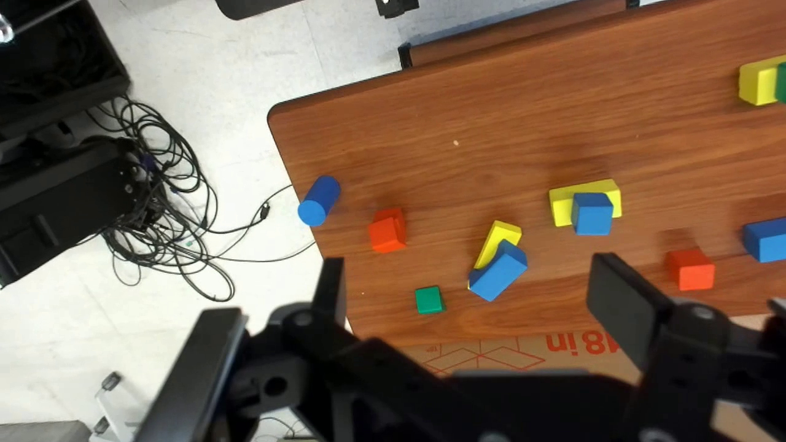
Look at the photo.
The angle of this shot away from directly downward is 32°.
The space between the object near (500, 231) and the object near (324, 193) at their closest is 16 cm.
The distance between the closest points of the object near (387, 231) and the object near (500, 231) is 8 cm.
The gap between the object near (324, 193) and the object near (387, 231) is 5 cm.
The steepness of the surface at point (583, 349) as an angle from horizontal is 86°.
